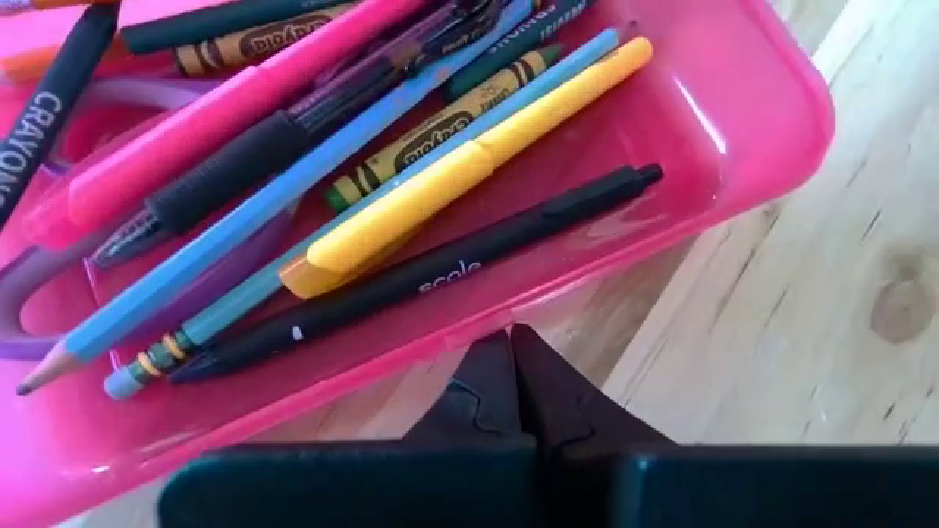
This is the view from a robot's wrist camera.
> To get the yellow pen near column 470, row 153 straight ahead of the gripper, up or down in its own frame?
up
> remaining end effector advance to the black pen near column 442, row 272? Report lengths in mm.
about 19 millimetres
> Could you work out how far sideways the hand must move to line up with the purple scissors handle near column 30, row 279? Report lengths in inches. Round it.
4 inches to the left
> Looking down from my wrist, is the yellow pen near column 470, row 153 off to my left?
yes
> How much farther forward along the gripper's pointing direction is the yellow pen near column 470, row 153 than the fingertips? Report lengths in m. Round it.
about 0.03 metres
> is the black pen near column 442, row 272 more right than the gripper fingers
no
